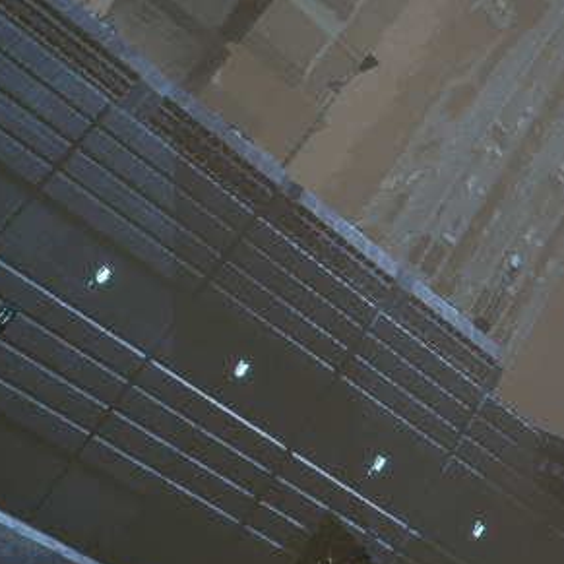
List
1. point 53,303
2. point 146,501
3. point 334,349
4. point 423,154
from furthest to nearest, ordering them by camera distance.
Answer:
1. point 423,154
2. point 334,349
3. point 146,501
4. point 53,303

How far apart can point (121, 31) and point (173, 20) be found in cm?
411

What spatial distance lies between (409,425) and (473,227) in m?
22.3

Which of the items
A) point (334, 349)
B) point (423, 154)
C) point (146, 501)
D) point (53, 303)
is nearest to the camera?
point (53, 303)

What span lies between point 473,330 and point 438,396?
3409 mm

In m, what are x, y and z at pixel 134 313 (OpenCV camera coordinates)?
(-4.75, 0.90, 21.38)

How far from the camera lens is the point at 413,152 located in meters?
50.2

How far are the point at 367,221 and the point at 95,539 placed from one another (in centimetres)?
3266

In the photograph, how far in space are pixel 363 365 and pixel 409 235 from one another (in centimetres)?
1841

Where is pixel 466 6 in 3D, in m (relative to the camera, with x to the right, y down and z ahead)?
(16.88, -25.25, 52.92)

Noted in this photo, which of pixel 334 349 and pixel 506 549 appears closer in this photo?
pixel 334 349

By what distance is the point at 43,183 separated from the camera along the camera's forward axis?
67.4 feet

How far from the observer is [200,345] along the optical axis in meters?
22.1

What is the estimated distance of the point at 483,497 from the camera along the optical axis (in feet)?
83.6

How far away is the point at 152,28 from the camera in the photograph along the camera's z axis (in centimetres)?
2659

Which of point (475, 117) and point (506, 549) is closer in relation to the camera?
point (506, 549)

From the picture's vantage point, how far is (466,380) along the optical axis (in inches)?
984

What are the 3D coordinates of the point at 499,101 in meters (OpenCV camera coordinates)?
(15.31, -12.73, 41.12)

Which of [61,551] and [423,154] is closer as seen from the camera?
[61,551]

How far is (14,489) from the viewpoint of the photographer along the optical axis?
68.0 ft

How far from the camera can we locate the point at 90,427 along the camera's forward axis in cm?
2104

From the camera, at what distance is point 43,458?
68.5ft

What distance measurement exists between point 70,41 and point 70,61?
75cm
